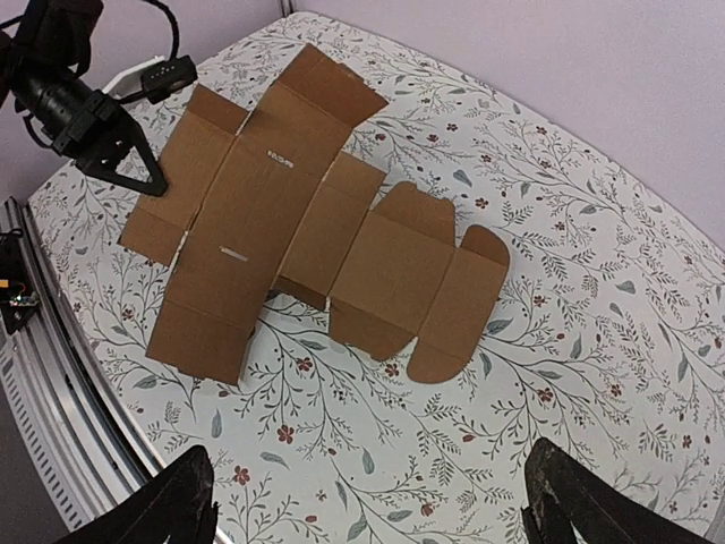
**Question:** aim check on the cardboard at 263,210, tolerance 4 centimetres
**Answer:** no

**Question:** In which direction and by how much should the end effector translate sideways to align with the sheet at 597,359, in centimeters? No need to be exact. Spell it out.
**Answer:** twenty-six centimetres right

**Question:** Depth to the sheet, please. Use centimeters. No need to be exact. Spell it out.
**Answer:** thirty-seven centimetres

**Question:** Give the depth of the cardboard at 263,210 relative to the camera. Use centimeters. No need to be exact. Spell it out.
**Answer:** thirty-five centimetres

